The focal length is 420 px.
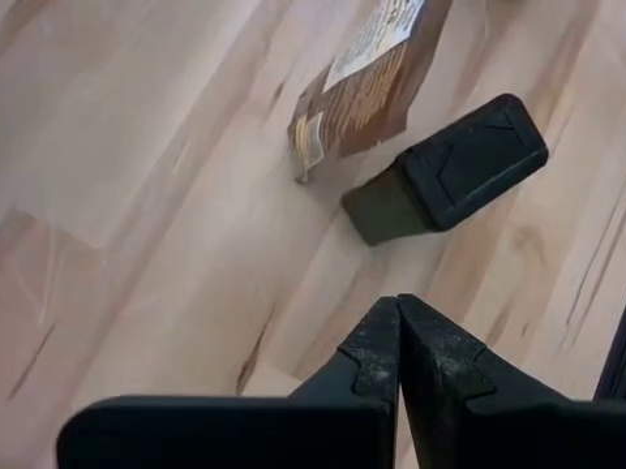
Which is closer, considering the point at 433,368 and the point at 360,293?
the point at 433,368

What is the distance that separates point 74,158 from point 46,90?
0.033 meters

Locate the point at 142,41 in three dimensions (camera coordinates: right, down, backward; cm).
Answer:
(-8.1, -9.3, -21.1)

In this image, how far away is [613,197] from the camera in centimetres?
25.0

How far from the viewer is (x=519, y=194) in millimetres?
239

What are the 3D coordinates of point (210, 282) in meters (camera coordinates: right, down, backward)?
(-0.048, 0.023, -0.207)

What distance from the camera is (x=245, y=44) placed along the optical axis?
0.219 metres

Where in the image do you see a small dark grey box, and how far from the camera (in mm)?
[446,172], 142 mm

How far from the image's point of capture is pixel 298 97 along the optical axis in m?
0.222

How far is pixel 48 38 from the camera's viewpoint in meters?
0.204

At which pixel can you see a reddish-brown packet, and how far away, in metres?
(369, 72), 0.136 metres

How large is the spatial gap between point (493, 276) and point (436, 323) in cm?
16.9

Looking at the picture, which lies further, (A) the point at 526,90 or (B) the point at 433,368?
(A) the point at 526,90

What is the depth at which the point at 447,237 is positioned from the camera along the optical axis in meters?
0.229

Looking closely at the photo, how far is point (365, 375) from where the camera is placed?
0.063 meters

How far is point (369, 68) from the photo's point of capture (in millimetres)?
138

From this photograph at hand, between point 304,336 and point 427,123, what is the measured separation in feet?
0.440

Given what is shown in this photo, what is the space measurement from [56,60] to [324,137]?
0.449ft
